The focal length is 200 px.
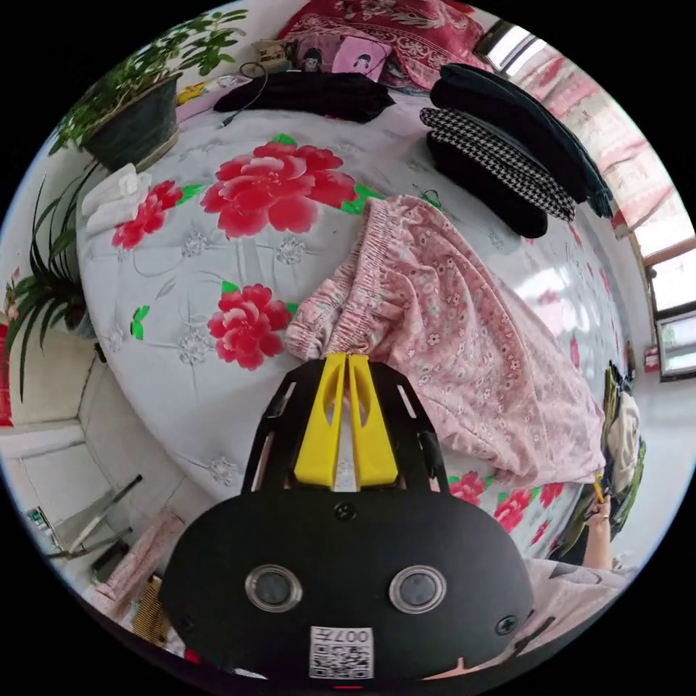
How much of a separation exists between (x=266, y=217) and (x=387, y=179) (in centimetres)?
20.9

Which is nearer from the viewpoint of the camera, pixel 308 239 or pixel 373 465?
pixel 373 465

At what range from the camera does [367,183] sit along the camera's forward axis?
251mm

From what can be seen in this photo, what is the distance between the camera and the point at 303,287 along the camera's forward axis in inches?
8.48

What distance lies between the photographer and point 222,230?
0.659 ft

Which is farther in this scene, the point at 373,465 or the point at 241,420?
the point at 241,420

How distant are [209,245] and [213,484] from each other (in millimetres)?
281

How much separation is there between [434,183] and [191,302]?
1.450ft

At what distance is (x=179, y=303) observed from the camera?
0.180m

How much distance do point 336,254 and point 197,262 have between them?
0.171 m

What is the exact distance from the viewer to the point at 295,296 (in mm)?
212

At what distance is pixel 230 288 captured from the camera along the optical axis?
197mm

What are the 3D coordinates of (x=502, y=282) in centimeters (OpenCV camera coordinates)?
(26.5, -12.2, 28.2)

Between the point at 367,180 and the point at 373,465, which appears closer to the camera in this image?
the point at 373,465

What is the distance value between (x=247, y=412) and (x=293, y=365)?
6.9cm

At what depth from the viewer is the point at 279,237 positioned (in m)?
0.215

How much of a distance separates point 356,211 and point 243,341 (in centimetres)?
22.1

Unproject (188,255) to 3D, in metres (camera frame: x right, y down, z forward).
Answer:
(-0.200, -0.121, 0.188)

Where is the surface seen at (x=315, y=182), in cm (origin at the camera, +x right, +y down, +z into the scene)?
(-5.0, -24.8, 23.2)

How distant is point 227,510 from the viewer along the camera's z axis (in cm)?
4.3

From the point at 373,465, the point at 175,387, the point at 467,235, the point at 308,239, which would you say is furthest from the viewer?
the point at 467,235

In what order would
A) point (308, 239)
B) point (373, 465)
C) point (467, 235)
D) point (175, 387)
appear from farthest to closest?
point (467, 235), point (308, 239), point (175, 387), point (373, 465)

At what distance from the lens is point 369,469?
6.3cm
